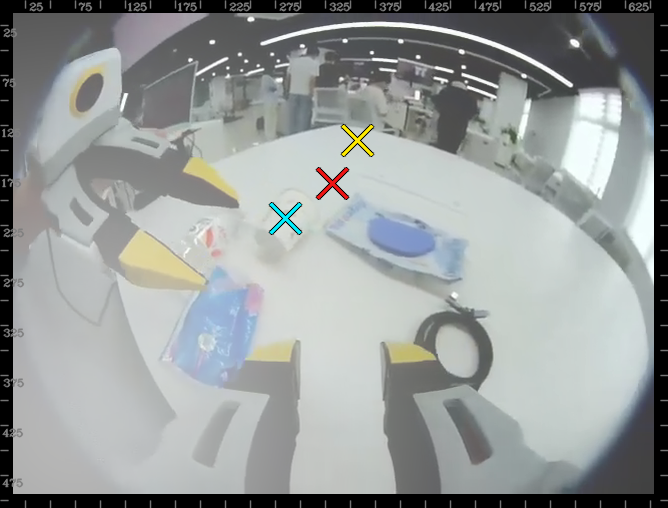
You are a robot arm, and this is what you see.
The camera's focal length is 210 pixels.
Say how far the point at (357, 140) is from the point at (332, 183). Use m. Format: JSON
{"value_m": 0.442}
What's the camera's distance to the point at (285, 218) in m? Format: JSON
{"value_m": 0.265}
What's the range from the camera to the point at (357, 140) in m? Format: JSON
{"value_m": 0.781}
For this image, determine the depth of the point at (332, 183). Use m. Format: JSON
{"value_m": 0.463}
